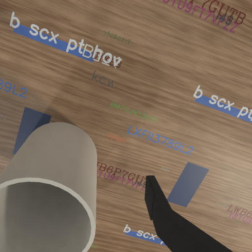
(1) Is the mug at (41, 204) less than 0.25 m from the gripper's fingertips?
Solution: yes
